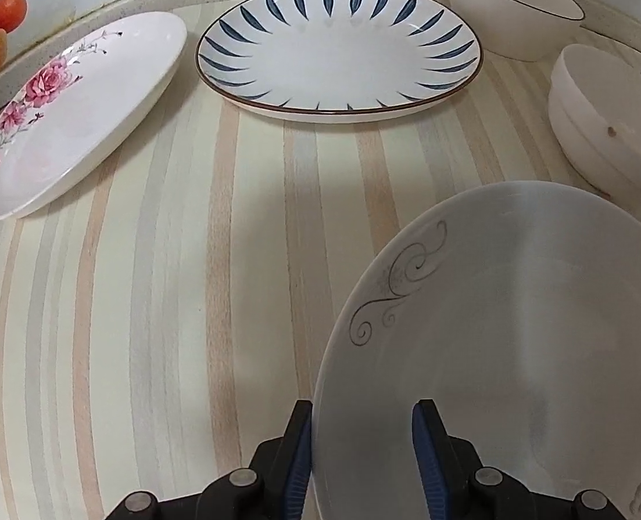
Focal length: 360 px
* **viewer distance to point 328,373:** 3.9in
* **deeper of point 357,45 and point 260,414:** point 357,45
* **distance camera to point 137,315:** 5.3in
